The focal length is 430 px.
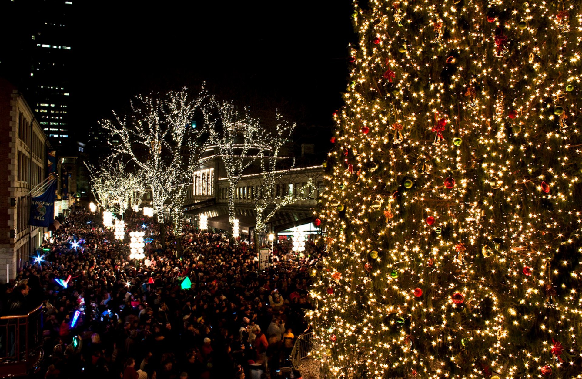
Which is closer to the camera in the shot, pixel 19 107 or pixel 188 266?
pixel 188 266

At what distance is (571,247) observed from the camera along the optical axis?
4895mm

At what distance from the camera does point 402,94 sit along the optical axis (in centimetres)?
631

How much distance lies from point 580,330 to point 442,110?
10.3ft

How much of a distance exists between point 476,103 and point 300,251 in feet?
51.3

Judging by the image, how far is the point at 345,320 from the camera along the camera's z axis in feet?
23.5

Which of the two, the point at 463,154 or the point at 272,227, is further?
the point at 272,227

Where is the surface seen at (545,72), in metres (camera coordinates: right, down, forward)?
(3.06, -1.41, 5.20)

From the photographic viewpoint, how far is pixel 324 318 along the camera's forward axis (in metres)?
7.78

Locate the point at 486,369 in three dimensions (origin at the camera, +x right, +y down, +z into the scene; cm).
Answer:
(260, 240, 576)

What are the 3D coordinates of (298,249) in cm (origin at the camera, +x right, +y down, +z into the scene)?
(34, 284, 2044)

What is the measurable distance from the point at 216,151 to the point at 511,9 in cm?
4998

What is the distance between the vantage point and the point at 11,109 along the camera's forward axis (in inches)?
836

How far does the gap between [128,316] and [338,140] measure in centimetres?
720

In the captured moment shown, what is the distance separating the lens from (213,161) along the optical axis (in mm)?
55781

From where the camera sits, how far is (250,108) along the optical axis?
2811 cm

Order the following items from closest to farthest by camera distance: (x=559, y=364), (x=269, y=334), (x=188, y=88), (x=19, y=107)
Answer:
(x=559, y=364)
(x=269, y=334)
(x=19, y=107)
(x=188, y=88)

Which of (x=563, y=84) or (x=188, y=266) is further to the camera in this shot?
(x=188, y=266)

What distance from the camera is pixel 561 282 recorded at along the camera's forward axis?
4906mm

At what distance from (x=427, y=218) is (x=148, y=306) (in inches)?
343

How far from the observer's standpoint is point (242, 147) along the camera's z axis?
43.4 m

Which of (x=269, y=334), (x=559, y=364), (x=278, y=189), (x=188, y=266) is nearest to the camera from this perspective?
(x=559, y=364)

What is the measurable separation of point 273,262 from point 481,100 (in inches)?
606
